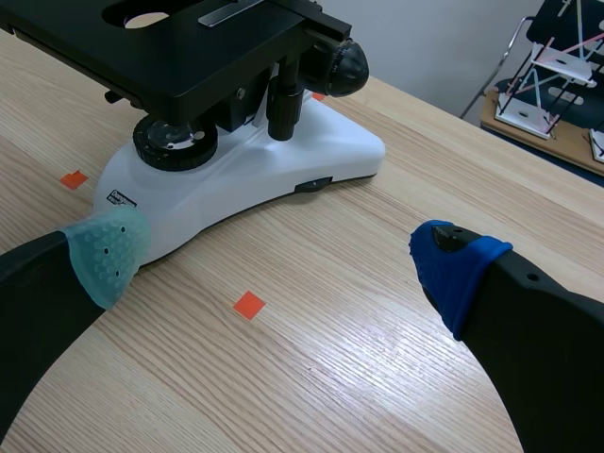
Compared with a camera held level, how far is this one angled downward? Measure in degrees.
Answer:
54 deg
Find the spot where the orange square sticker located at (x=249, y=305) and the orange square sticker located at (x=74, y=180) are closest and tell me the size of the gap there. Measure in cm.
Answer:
19.7 cm
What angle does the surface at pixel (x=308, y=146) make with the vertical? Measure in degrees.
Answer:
71 deg
